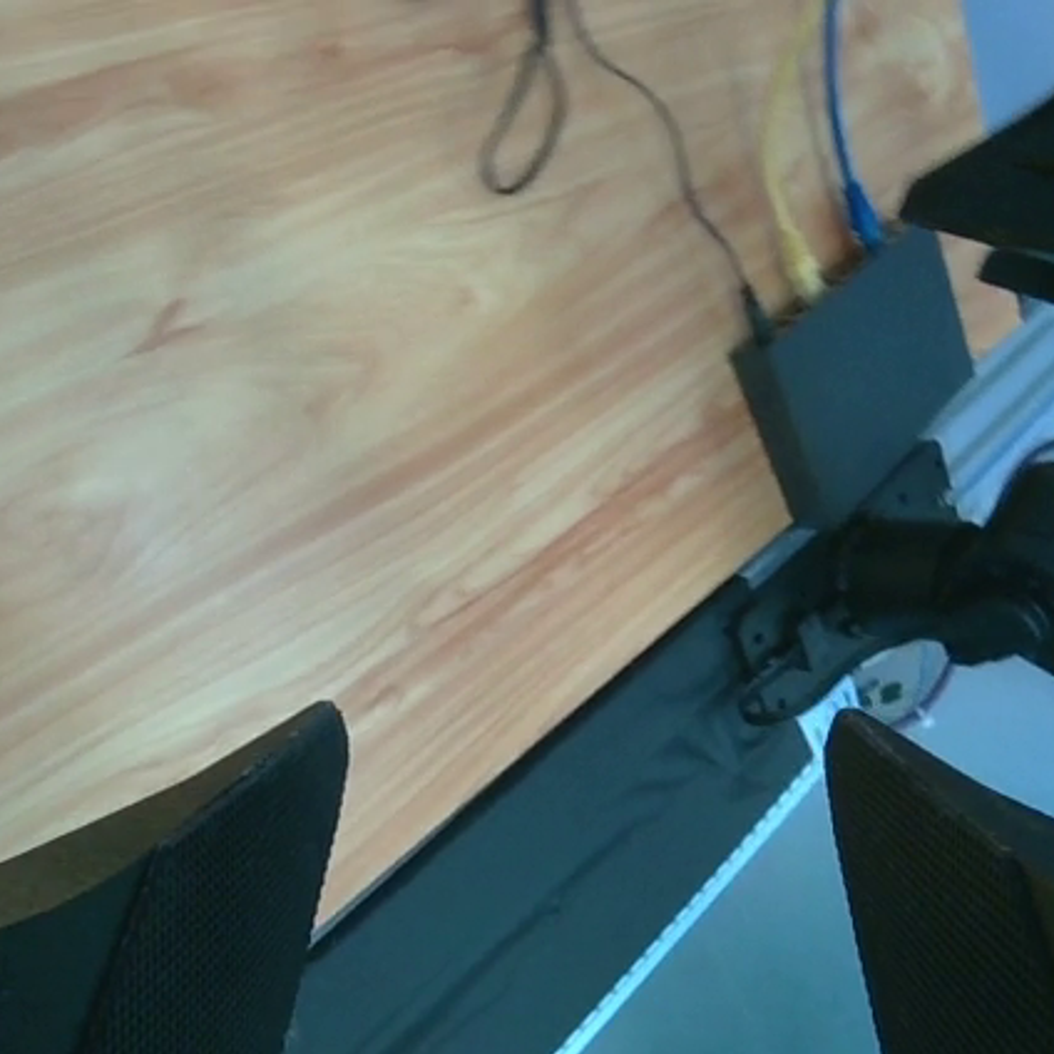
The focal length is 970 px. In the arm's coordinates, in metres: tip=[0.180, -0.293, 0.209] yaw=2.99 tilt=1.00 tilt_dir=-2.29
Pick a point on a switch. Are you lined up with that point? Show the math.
Switch: at (861, 374)
Going straight down, the gripper lands at: (175, 629)
Offset right in the picture: about 0.328 m
Offset up in the picture: about 0.112 m
Picture right, in the arm's axes = (cos(yaw), sin(yaw)) = (cos(2.99), sin(2.99)) = (-0.989, 0.151)
Picture up, in the arm's axes = (-sin(yaw), cos(yaw)) = (-0.151, -0.989)
Move = offset right * picture right + offset up * picture up = 0.328 * (-0.989, 0.151) + 0.112 * (-0.151, -0.989) = (-0.341, -0.061) m
Target = tip + move = (0.180, -0.293) + (-0.341, -0.061) = (-0.161, -0.354) m
Length of the move = sqrt((-0.341)^2 + (-0.061)^2) = 0.346 m
Lined up (within 0.02 m)? 0.346 >= 0.02, so no
